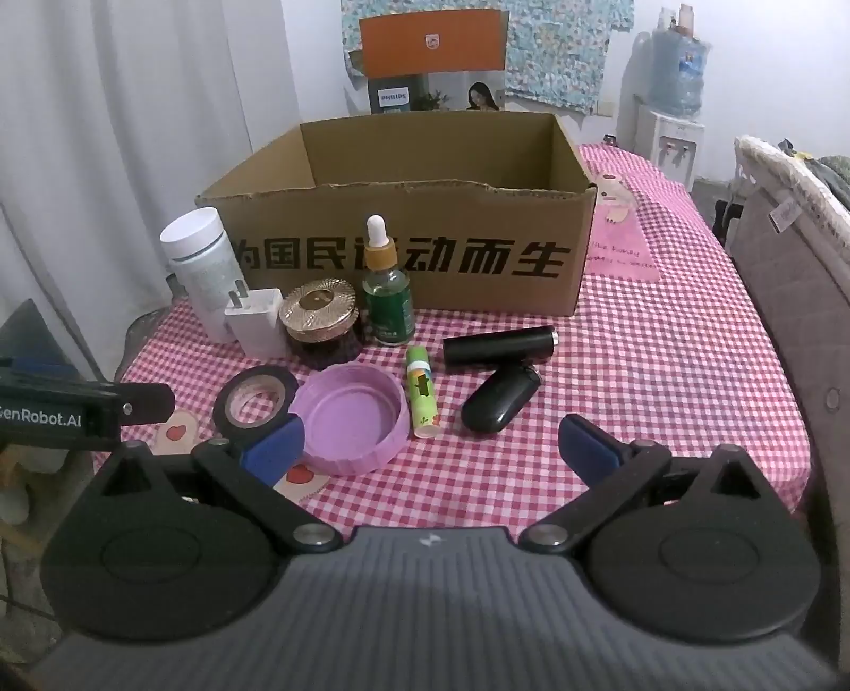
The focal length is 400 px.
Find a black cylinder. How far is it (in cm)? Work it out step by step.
Location: (500, 346)
Edge pixels: (444, 354), (554, 341)
Size in the image = √((554 - 444)² + (354 - 341)²) = 111 px
Actual size ≈ 7.5 cm
Depth = focal length × actual size / size in the image = 400 × 7.5 / 111 = 27.0 cm
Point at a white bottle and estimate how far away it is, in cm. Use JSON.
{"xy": [202, 271], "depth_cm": 26.3}
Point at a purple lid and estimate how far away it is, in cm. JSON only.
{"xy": [354, 418], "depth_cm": 24.7}
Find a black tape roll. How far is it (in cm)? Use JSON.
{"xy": [255, 404], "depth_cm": 25.5}
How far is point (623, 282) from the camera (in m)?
0.329
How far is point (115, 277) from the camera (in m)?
0.945
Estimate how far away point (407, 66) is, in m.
1.047
